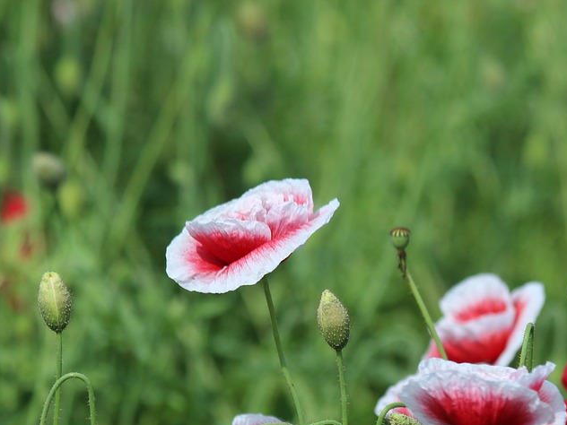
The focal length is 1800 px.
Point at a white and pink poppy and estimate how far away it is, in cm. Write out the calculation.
Position in the image: (483, 400)
Endpoints: (388, 393), (565, 409)
Apparent size = √((565 - 388)² + (409 - 393)²) = 178 px
Physical size ≈ 5.0 cm
Distance = focal length · physical size / apparent size = 1800 · 5.0 / 178 = 50.6 cm
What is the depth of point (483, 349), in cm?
61.9
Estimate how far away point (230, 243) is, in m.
0.55
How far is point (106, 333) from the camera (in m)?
0.83
